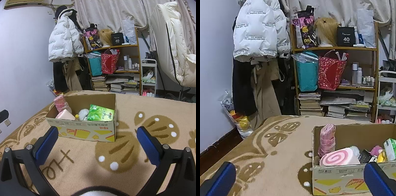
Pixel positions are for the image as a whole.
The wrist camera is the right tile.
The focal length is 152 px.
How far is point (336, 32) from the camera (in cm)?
105.2
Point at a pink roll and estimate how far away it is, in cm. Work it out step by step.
Location: (327, 140)
Edge pixels: (326, 154), (329, 124)
Size in pixels = √((329 − 326)² + (154 − 124)²) = 30 px
Real size ≈ 7.0 cm
Distance from the camera = focal length × real size ÷ size in pixels = 152 × 7.0 ÷ 30 = 35.5 cm
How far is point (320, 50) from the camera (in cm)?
115.9
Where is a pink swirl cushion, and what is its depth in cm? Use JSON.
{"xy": [336, 158], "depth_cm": 30.2}
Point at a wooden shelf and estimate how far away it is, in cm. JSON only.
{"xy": [355, 87], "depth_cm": 115.9}
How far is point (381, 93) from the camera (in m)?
1.178
